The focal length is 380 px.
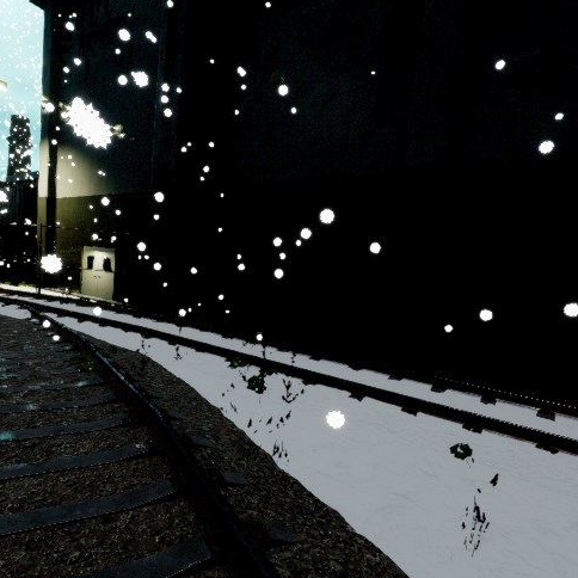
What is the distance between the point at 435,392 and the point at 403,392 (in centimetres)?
75

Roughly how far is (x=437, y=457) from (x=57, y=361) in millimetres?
6114

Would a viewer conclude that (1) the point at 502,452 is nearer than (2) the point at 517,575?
No

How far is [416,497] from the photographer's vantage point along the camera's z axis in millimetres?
3638

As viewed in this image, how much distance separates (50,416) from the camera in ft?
13.4

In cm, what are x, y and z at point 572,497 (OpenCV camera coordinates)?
(294, 220, 411)

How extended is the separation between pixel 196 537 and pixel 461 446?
3601mm

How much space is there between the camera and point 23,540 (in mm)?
2193

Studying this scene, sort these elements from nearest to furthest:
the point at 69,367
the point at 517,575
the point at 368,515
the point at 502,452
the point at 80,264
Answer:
the point at 517,575, the point at 368,515, the point at 502,452, the point at 69,367, the point at 80,264

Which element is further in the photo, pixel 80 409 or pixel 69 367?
pixel 69 367

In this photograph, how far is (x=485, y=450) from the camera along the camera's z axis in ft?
16.1

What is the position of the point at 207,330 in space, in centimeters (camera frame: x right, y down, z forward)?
(-242, 124, 1090)

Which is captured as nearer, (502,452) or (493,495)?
(493,495)

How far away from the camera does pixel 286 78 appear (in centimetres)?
1282

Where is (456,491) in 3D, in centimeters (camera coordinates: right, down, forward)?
(168, 207, 388)

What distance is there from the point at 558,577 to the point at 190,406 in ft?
13.3

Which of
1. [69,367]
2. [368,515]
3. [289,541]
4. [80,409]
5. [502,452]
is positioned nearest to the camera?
[289,541]

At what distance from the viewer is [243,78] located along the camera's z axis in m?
13.8

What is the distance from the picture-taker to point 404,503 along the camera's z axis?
351cm

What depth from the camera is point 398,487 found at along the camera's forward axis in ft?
12.4

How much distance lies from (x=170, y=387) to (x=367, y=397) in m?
3.24

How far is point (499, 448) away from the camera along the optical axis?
4.96m

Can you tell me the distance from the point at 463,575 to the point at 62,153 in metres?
24.0
